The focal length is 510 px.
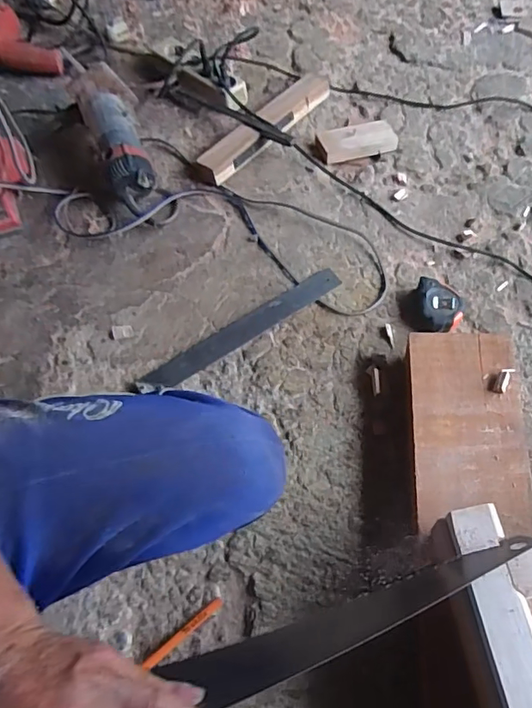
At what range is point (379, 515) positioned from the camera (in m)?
0.654

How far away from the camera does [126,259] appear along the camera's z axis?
0.925 m

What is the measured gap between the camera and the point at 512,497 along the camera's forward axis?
584 millimetres

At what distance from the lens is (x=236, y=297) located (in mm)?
865

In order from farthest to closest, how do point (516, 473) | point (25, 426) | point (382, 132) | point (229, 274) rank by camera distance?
point (382, 132), point (229, 274), point (516, 473), point (25, 426)

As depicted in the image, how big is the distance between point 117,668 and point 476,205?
89.3cm

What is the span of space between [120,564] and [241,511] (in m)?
0.115

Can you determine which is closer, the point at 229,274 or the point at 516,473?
the point at 516,473

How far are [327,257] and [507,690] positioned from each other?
26.87 inches

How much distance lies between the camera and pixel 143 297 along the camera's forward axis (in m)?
0.882

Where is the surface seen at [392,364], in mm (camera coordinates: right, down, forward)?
(202, 21, 776)

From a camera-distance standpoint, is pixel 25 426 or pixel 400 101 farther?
pixel 400 101

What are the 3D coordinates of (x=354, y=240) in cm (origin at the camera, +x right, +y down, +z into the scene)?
(16.2, -18.5, 89.8)

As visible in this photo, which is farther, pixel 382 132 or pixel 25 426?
pixel 382 132

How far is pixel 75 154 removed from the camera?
1.058 meters

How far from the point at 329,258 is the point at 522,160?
438 mm

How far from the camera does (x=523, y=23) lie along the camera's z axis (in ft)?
3.744

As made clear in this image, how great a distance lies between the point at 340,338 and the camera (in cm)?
80.9

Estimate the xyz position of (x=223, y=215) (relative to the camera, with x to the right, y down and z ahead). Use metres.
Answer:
(-0.056, -0.225, 0.951)

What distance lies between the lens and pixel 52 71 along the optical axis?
1134 mm

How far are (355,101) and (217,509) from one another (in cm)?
92.3

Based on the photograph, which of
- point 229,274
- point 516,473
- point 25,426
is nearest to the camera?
point 25,426

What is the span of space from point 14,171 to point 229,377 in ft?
1.655
